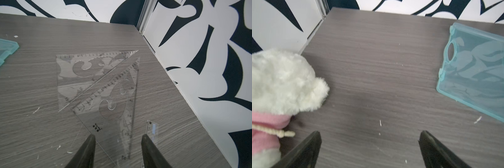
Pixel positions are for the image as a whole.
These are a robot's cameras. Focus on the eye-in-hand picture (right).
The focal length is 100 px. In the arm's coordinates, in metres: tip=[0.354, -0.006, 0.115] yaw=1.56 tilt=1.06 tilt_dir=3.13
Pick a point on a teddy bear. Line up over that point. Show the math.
Teddy bear: pixel (265, 85)
Going straight down, the gripper lands at: (367, 144)
Offset right in the image ≈ -0.144 m
Offset up in the image ≈ 0.064 m
Image right, in the arm's axes = (cos(yaw), sin(yaw)) = (cos(1.56), sin(1.56)) = (0.011, 1.000)
Image up, in the arm's axes = (-sin(yaw), cos(yaw)) = (-1.000, 0.011)
Move = offset right * image right + offset up * image up = -0.144 * (0.011, 1.000) + 0.064 * (-1.000, 0.011) = (-0.066, -0.143) m
Target = tip + move = (0.354, -0.006) + (-0.066, -0.143) = (0.288, -0.149) m
Distance to move = sqrt((-0.066)^2 + (-0.143)^2) = 0.157 m
Lined up before moving (within 0.02 m)? 0.157 >= 0.02, so no
